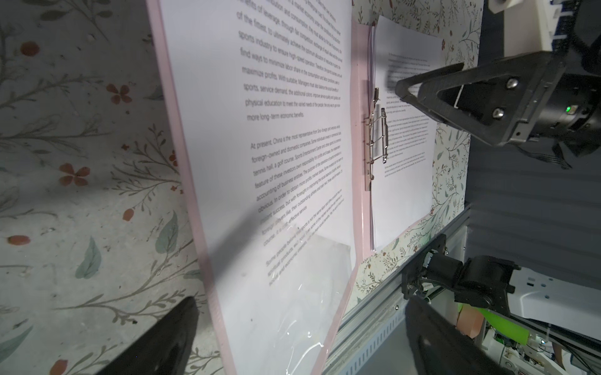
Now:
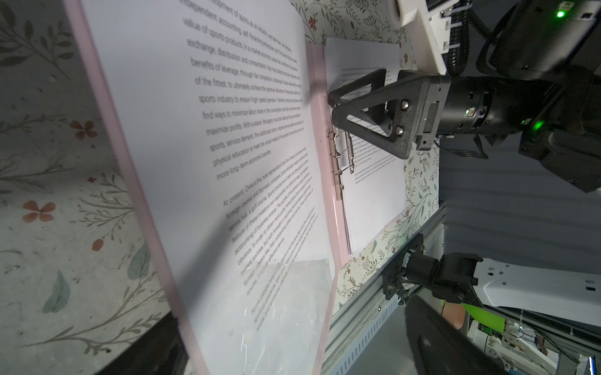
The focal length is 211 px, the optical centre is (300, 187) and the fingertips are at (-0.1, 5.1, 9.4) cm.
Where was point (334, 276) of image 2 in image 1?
[354, 267]
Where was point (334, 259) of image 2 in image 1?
[356, 250]
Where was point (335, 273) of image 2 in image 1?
[356, 265]
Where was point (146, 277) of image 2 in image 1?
[173, 251]
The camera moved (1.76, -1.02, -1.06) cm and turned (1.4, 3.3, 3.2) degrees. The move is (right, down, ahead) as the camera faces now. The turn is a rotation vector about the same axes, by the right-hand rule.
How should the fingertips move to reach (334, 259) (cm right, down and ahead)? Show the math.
In image 1: (356, 250)
Lens distortion: small
With the camera's turn undone = (356, 250) rotated by (-1.4, -3.3, -3.2) degrees = (347, 252)
Disparity in x = 347 - 334 = 13 px
Pixels from centre = 347 - 300 = 47 px
Depth = (focal length * move right - pixels from centre * move ahead) / disparity = (211 * 1.76 - 47 * (-1.06)) / 13 = (371.36 - (-49.82)) / 13 = 421.18 / 13 = 32.4 cm
Right of the camera: about 5.2 cm
Down from the camera: about 10.3 cm
Offset = (right, down, depth) - fingertips = (5.2, 10.3, 32.4) - (-0.1, 5.1, 9.4) = (5.3, 5.2, 23.0) cm
Between the fingers? no
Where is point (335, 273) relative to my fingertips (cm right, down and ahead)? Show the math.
In image 1: (356, 265)
Lens distortion: small
With the camera's turn undone = (356, 265) rotated by (-1.4, -3.3, -3.2) degrees = (348, 267)
Disparity in x = 348 - 335 = 13 px
Pixels from centre = 348 - 300 = 48 px
Depth = (focal length * move right - pixels from centre * move ahead) / disparity = (211 * 1.76 - 48 * (-1.06)) / 13 = (371.36 - (-50.88)) / 13 = 422.24 / 13 = 32.5 cm
Right of the camera: about 5.5 cm
Down from the camera: about 12.3 cm
Offset = (right, down, depth) - fingertips = (5.5, 12.3, 32.5) - (-0.1, 5.1, 9.4) = (5.6, 7.2, 23.1) cm
Between the fingers? no
